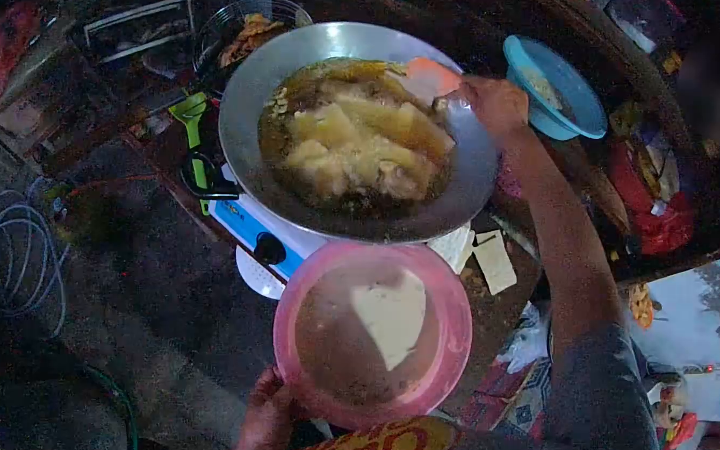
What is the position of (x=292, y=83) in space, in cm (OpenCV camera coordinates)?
(-10.0, -22.9, 48.7)

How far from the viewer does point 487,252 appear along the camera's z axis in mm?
619

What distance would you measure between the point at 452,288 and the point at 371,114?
10.80 inches

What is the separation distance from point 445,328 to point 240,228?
0.351m

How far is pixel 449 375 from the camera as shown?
37.7cm

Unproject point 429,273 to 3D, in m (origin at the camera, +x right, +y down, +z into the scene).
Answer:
(0.098, 0.066, 0.455)

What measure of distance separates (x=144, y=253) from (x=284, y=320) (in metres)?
1.020

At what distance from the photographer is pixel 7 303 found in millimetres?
904

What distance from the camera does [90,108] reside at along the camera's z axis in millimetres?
1130

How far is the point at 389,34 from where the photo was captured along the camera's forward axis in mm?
492

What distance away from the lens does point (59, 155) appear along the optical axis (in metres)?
1.088

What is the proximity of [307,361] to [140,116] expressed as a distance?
4.534 ft

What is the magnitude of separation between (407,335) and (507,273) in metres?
0.294

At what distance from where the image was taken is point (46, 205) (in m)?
1.033

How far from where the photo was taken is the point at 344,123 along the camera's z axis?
0.469 m

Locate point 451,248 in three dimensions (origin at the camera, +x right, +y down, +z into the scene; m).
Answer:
(0.166, 0.039, 0.583)

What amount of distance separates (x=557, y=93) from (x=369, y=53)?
19.60 inches

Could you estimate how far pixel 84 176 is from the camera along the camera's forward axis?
1113mm
